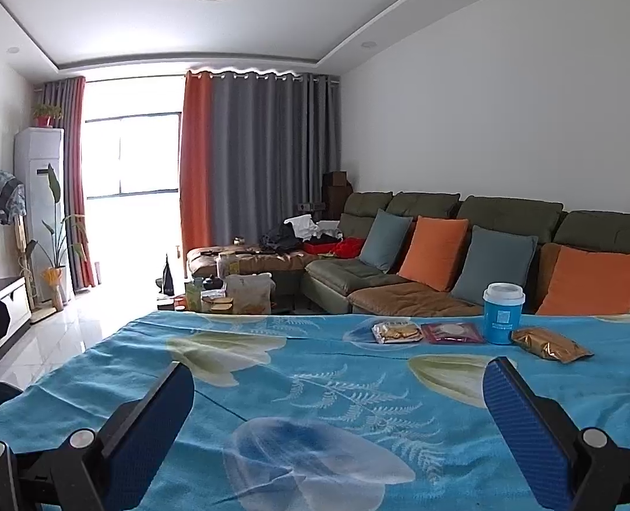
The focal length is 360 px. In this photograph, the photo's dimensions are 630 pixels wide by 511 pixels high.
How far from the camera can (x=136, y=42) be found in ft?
8.708

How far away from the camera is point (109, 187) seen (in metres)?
3.605

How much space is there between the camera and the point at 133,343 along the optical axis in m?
0.442

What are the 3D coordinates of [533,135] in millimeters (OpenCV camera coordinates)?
(1274, -722, 1745)

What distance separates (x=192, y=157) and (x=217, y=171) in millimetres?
333

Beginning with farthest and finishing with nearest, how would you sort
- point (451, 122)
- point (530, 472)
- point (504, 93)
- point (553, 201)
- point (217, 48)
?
point (217, 48), point (451, 122), point (504, 93), point (553, 201), point (530, 472)

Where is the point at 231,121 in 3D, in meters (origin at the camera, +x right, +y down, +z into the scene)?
(-0.964, -1.521, 3.796)

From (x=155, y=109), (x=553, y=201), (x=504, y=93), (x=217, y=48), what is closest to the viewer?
(x=553, y=201)

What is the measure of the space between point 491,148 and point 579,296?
1322mm

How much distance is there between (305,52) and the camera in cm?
344.7

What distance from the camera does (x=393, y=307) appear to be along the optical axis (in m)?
1.628

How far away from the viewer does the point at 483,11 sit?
1918 mm

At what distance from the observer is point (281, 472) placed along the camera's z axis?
229 mm

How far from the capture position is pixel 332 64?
369.3cm

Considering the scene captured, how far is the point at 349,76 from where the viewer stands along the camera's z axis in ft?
12.653

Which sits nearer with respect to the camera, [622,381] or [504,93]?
[622,381]

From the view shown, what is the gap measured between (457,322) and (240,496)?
413 millimetres

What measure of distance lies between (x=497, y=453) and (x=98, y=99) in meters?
4.576

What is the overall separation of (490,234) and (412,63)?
1974 mm

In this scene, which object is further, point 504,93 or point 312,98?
point 312,98

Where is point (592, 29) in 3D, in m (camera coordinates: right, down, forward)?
(1.454, -1.244, 1.190)

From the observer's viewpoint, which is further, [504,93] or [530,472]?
[504,93]

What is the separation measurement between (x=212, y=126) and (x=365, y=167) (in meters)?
1.763
